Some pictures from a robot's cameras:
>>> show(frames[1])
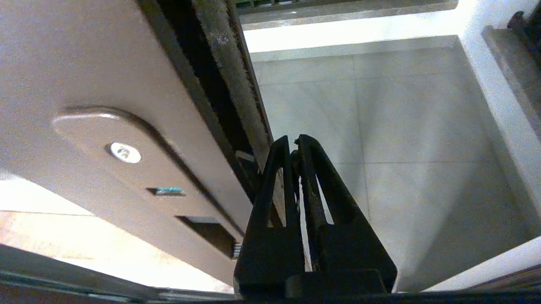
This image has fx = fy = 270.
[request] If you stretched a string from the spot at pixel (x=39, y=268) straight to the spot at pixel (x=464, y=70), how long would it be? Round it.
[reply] ~1.8 m.
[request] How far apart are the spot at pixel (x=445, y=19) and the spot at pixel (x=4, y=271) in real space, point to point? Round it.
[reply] ~2.0 m.
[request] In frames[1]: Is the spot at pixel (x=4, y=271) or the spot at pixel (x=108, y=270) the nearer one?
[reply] The spot at pixel (x=4, y=271).
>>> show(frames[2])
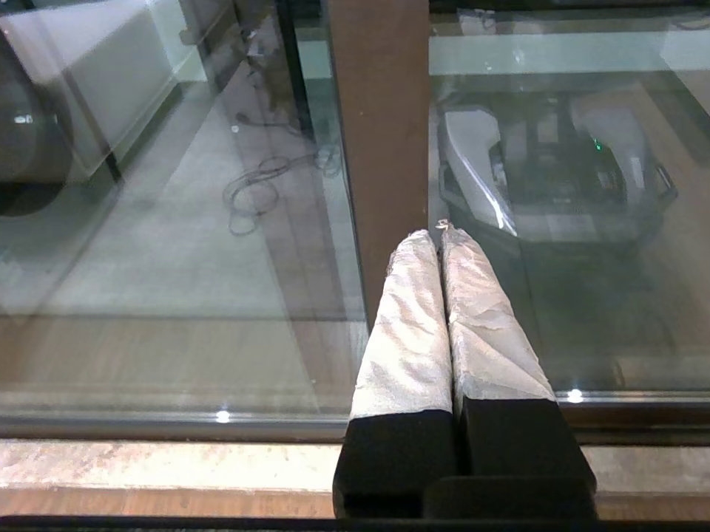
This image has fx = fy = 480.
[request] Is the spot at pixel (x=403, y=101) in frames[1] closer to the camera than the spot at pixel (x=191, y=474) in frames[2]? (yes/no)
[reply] No.
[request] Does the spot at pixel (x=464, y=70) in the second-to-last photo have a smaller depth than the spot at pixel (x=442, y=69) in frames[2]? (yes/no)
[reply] No.
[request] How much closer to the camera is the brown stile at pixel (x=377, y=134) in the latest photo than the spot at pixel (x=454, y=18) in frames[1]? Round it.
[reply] 1.0 m.
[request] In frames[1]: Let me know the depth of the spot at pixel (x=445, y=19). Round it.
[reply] ~1.5 m.
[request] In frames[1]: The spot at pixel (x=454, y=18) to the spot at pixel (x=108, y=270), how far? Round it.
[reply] ~2.2 m.
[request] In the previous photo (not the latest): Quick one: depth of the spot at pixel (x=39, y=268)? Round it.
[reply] ~0.6 m.
